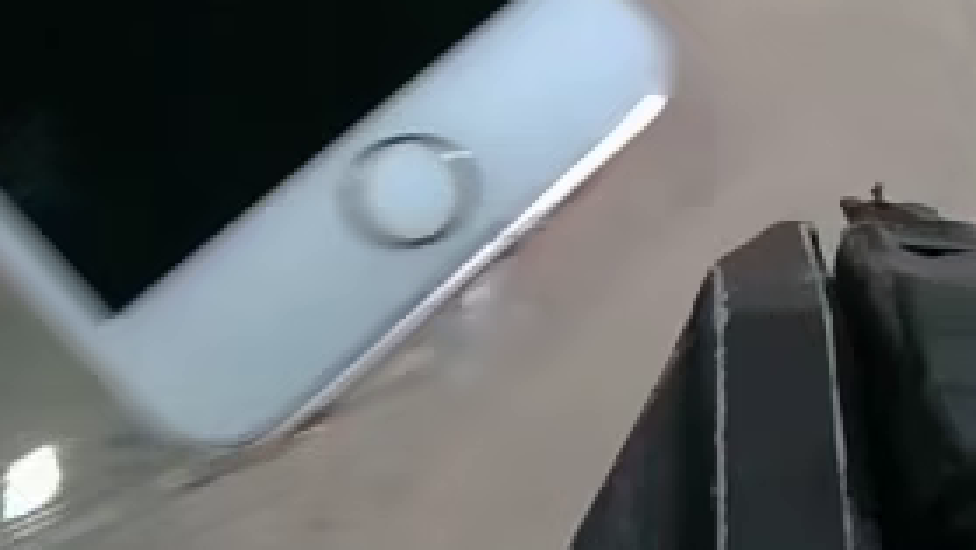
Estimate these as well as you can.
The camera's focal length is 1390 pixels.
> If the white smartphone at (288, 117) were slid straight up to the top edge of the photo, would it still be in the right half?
no
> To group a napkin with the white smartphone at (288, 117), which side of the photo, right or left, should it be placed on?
left
